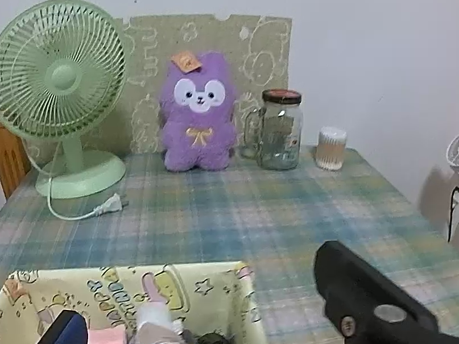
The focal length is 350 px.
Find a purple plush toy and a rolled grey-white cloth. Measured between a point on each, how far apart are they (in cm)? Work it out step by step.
Purple plush toy: pixel (197, 119), depth ≈ 59.2 cm
Rolled grey-white cloth: pixel (159, 339), depth ≈ 20.0 cm
Difference in the image plane ≈ 24.5 cm
Depth difference = 59.2 - 20.0 = 39.2 cm
Total distance = √(difference in the image plane² + depth difference²) = √(24.5² + 39.2²) = 46.2 cm
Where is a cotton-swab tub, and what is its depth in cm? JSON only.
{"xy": [330, 148], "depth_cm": 62.7}
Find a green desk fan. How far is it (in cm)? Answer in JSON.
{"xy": [58, 93], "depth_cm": 42.7}
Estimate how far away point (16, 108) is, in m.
0.417
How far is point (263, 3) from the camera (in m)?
0.578
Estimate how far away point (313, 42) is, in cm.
62.7
